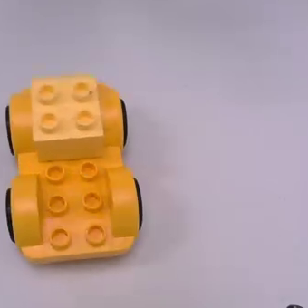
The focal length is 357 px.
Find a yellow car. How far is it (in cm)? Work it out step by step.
Position in the image: (75, 183)
Endpoints: (63, 76), (78, 259)
Apparent size = sqrt((78 - 63)^2 + (259 - 76)^2) = 184 px
Actual size ≈ 8.7 cm
Distance from the camera = focal length * actual size / apparent size = 357 * 8.7 / 184 = 16.9 cm
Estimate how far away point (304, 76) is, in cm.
23.6
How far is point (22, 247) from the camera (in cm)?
15.6
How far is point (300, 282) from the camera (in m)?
0.178
